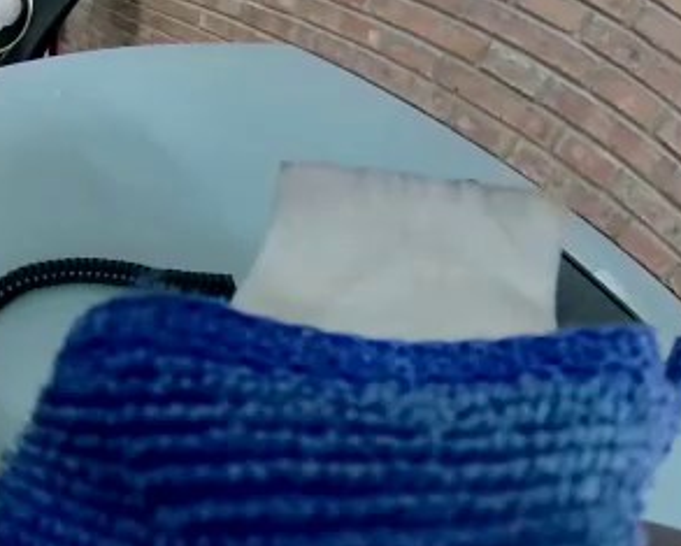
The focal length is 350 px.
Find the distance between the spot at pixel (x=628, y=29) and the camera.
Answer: It's about 0.363 m away.
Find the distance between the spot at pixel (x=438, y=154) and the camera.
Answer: It's about 0.489 m away.
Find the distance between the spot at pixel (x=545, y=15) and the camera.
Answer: It's about 0.430 m away.
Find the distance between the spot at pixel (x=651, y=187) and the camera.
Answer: It's about 0.434 m away.
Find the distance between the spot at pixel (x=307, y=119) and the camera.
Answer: It's about 0.431 m away.
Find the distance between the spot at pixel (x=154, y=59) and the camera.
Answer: It's about 0.446 m away.
